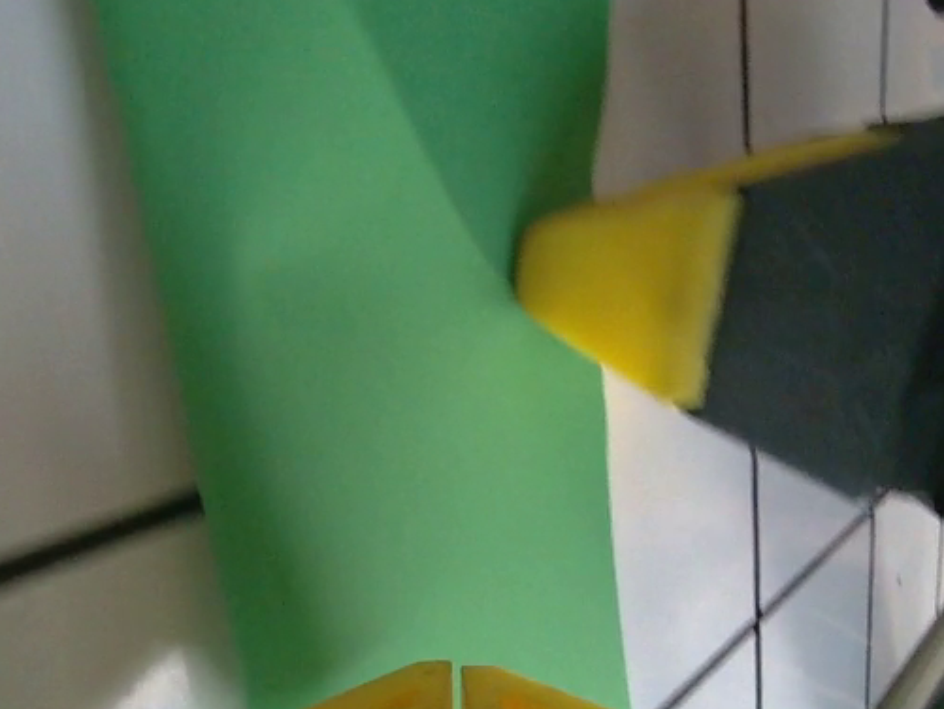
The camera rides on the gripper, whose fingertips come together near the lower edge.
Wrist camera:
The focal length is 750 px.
end effector to the green sheet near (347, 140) axial:
0.05 metres
the green sheet horizontal side vs hand:
left
